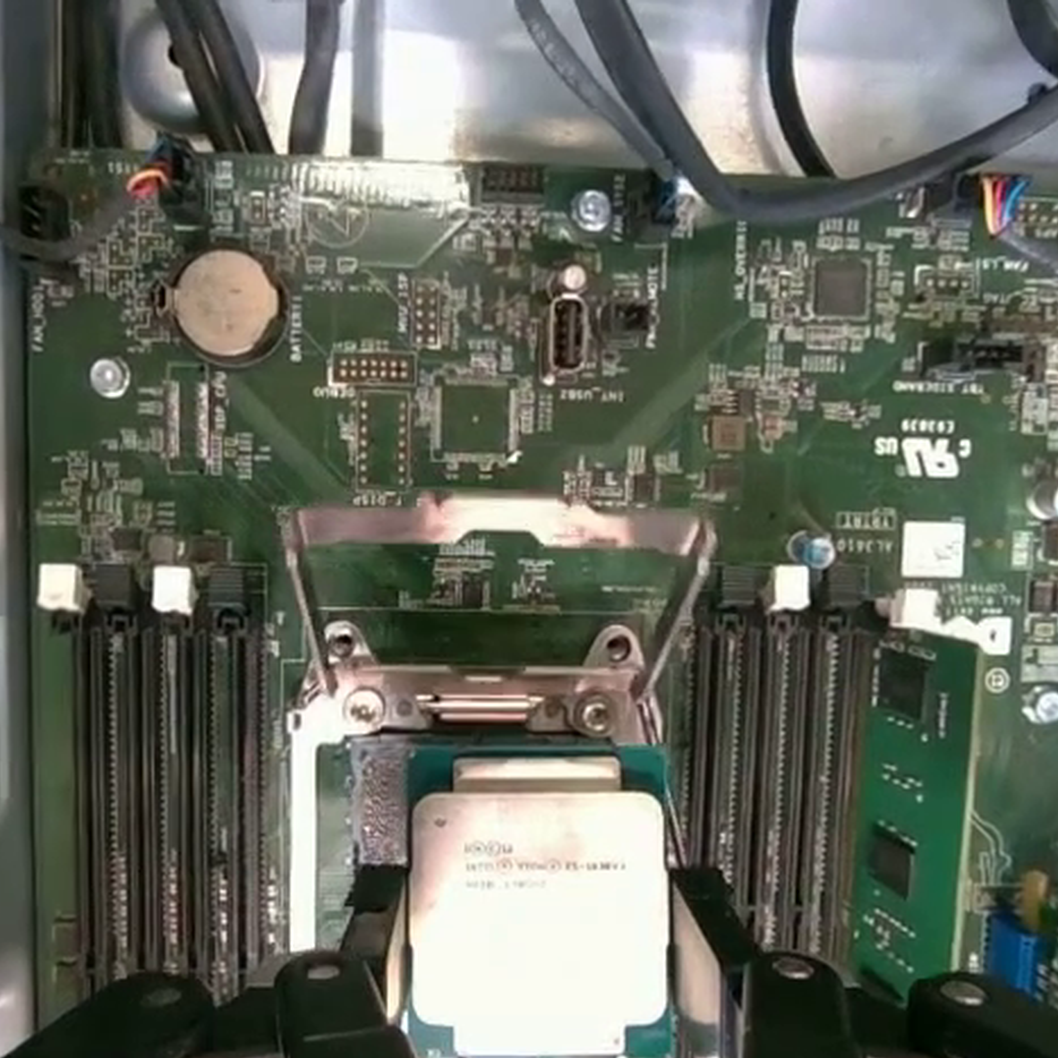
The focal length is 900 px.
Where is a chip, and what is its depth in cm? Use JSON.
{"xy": [839, 277], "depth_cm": 18.3}
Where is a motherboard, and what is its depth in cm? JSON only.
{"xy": [939, 442], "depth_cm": 18.7}
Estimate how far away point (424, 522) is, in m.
0.182
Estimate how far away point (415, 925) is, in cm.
15.1
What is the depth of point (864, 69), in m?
0.194
